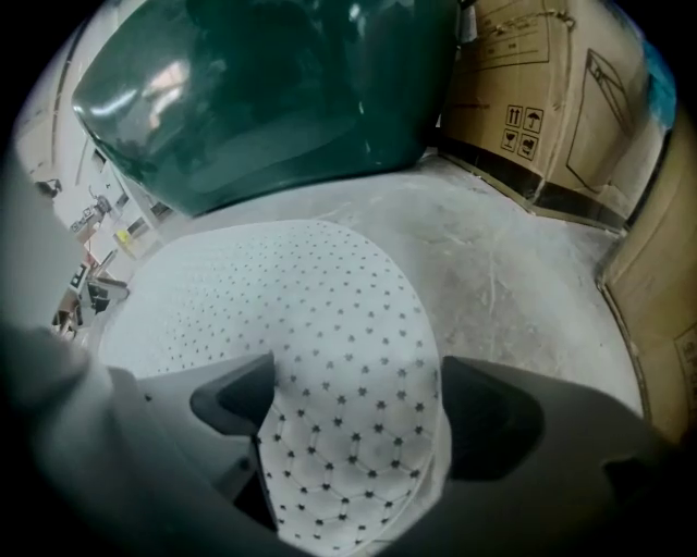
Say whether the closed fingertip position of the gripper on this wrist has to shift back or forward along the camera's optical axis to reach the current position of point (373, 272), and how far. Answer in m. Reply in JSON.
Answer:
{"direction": "forward", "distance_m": 0.044}

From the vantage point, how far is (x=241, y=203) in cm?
34.6

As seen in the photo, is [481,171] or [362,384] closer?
[362,384]

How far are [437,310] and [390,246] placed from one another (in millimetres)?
85

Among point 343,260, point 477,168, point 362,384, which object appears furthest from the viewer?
point 477,168

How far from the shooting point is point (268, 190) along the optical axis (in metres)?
0.337

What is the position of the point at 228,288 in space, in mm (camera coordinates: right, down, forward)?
(-138, 13, 157)

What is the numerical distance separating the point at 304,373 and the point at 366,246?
13.3 centimetres

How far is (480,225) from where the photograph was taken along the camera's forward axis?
187 mm

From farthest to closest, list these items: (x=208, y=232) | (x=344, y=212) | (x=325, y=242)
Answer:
(x=208, y=232)
(x=344, y=212)
(x=325, y=242)

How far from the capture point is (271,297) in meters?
0.142

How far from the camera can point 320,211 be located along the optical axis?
248 millimetres

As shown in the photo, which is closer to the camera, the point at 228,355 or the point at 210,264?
the point at 228,355

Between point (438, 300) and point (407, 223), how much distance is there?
0.116 metres

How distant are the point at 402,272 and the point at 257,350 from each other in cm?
13.9

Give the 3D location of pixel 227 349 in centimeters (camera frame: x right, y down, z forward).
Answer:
(-10.5, 6.1, 11.1)

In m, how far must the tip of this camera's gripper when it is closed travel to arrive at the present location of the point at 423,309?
0.069

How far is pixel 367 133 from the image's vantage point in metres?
0.251

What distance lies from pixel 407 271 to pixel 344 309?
0.069m

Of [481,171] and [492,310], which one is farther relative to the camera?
[481,171]

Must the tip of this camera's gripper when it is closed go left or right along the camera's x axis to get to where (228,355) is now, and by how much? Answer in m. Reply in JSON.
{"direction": "left", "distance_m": 0.095}

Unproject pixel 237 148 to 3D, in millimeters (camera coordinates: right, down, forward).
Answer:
(-228, -256, 237)

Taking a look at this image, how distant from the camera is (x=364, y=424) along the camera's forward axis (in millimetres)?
76

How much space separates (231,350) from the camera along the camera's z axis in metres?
0.111

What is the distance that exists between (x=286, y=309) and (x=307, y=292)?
0.023 metres

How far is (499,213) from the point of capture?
0.676 ft

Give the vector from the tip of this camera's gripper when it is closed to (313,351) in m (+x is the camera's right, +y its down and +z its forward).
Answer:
(-0.021, -0.001, 0.001)
